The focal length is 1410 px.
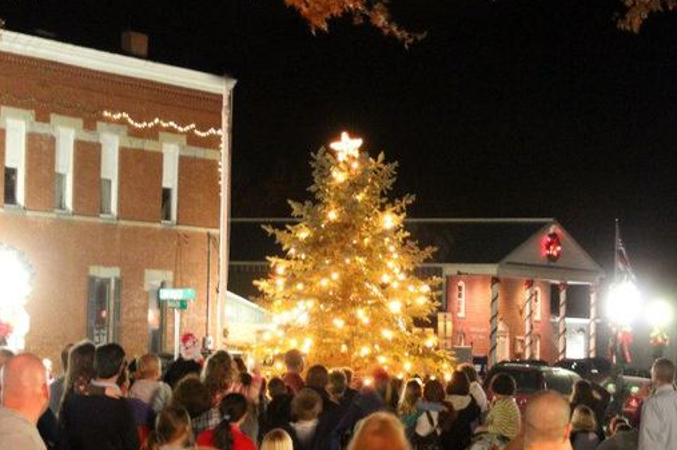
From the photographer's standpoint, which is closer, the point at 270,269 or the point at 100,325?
the point at 100,325

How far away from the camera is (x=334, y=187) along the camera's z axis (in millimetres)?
32455

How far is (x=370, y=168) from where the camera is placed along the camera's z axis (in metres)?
32.5

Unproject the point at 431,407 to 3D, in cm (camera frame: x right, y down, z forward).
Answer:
(105, 206, 1584)

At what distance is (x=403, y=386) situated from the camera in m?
16.5

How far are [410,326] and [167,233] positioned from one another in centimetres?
786

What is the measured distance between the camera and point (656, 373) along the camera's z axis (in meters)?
13.8

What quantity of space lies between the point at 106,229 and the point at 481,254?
94.1 ft

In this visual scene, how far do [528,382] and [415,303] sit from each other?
338cm

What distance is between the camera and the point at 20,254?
34.2 metres

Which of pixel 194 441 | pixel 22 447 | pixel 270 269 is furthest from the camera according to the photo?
pixel 270 269

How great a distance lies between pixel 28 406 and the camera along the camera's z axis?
7361mm

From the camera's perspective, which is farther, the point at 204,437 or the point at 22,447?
the point at 204,437

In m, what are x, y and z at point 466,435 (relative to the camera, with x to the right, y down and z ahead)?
(1.50, 2.47, 16.44)

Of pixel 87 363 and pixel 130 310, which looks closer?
pixel 87 363

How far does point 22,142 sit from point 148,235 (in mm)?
4778

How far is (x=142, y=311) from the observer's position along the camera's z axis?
37430 millimetres

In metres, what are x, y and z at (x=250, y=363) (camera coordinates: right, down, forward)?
(-1.99, 3.13, 31.78)

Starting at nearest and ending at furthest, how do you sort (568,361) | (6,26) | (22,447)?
(22,447)
(6,26)
(568,361)

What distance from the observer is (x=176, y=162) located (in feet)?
126

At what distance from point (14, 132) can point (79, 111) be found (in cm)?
195

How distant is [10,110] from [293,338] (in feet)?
28.7

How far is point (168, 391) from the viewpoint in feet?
42.4
